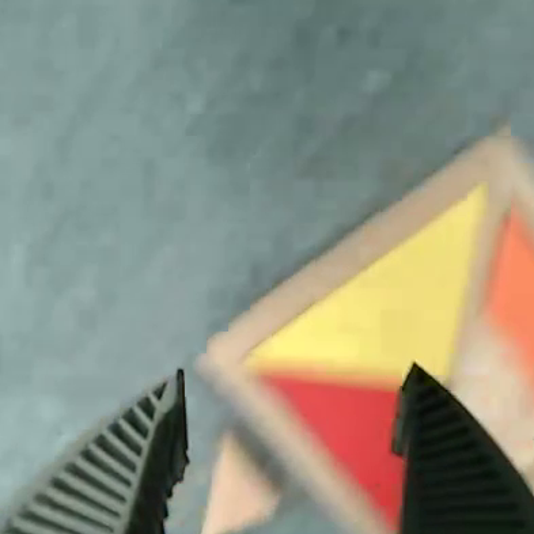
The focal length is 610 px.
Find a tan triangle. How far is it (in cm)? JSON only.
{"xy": [242, 499], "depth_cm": 22.0}
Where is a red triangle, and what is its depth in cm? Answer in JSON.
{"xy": [351, 417], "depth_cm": 21.3}
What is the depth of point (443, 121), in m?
0.200
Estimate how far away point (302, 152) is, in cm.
20.1
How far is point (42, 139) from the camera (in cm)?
19.8
